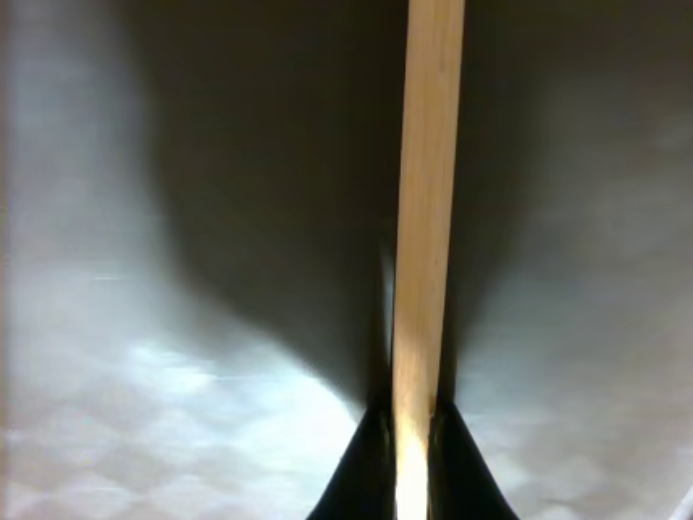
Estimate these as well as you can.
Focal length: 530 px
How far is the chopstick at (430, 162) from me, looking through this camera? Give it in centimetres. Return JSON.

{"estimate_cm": 7.0}

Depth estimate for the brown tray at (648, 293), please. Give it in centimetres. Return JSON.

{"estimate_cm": 8.2}

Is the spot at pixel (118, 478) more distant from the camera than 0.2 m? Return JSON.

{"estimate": false}

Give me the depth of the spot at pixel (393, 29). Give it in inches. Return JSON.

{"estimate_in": 2.4}

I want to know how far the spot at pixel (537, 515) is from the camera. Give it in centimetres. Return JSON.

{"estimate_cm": 11.5}

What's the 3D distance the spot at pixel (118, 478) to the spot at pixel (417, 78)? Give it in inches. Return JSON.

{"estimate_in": 3.7}

